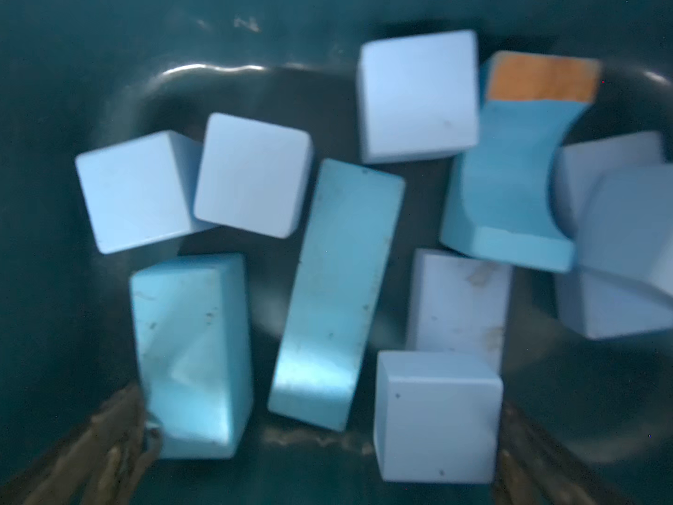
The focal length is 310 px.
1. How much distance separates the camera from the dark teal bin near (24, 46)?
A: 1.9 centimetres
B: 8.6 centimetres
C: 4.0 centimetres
B
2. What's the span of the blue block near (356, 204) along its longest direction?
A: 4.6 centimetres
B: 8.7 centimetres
B
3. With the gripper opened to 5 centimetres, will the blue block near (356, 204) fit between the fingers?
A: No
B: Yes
B
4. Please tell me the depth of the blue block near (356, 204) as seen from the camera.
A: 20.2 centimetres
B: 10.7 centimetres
B
